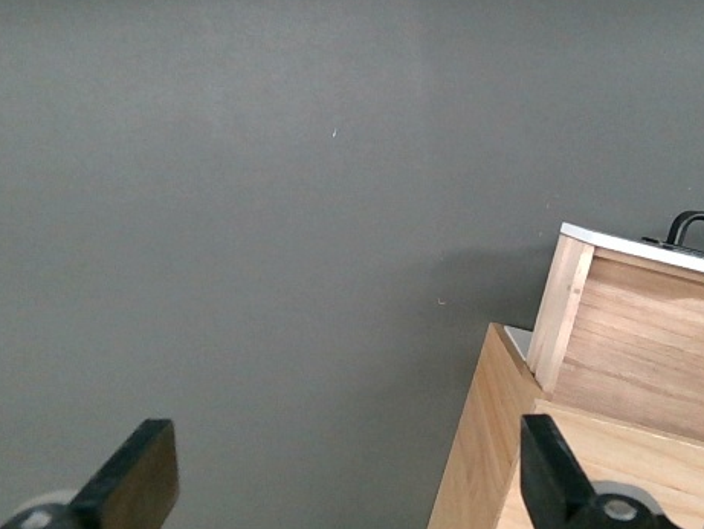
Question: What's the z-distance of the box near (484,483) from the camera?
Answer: Estimated at 48.8 cm.

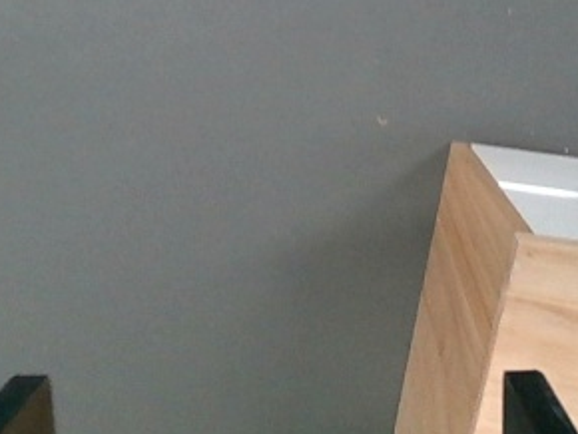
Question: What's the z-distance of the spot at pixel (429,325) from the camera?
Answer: Estimated at 57.5 cm.

